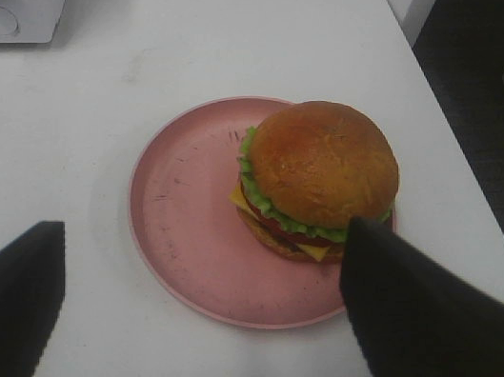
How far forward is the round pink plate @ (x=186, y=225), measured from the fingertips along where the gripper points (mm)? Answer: 223 mm.
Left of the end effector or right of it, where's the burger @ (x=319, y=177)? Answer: Right.
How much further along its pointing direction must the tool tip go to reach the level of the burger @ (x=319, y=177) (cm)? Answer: 16.5 cm.
